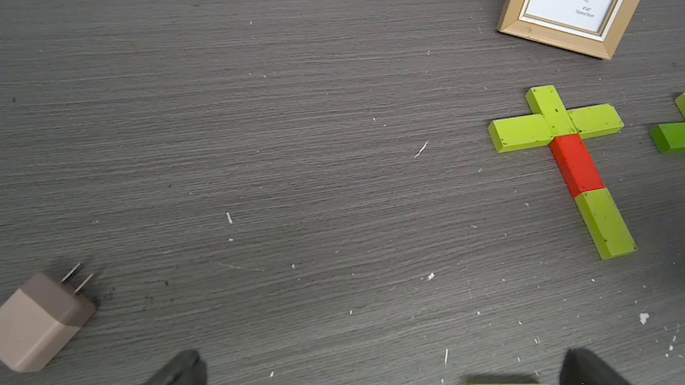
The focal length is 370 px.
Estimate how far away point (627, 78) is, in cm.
45.4
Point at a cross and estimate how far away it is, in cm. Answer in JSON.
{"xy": [557, 126], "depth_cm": 38.5}
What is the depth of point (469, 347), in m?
0.295
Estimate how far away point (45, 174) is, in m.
0.313
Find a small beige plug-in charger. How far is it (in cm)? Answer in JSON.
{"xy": [44, 313], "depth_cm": 24.4}
